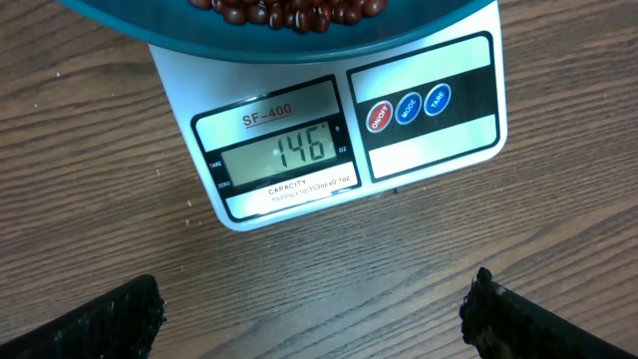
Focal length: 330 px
What planar move lines the claw up with the display at (x=297, y=149), no forward motion? In mm, please. Roughly is fine. Left: 10 mm and up: 17 mm.
What planar move lines the claw up with the scale at (x=311, y=135), no forward motion? In mm, please. Roughly is fine. Left: 4 mm and up: 24 mm.
What's the along-axis gap between the gripper tips and the scale at (x=311, y=135)? In mm, please. Roughly is fine. Roughly 77 mm.
Question for the scene: gripper goes 150 mm ahead in its facing direction — is the display at (x=297, y=149) still beyond it? No.
